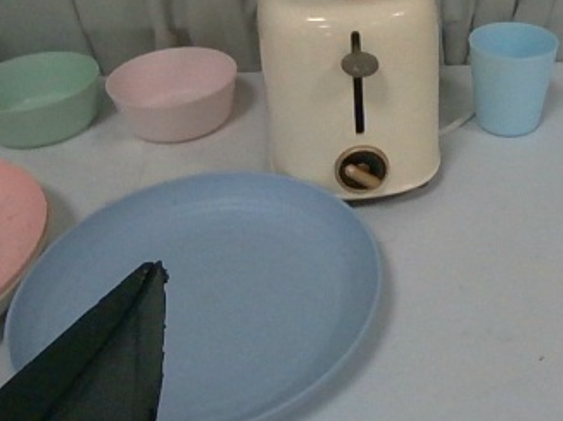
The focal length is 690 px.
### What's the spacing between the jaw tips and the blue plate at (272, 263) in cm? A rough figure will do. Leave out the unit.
39

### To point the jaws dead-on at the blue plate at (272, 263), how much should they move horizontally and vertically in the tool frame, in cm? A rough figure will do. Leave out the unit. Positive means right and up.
-7, -26

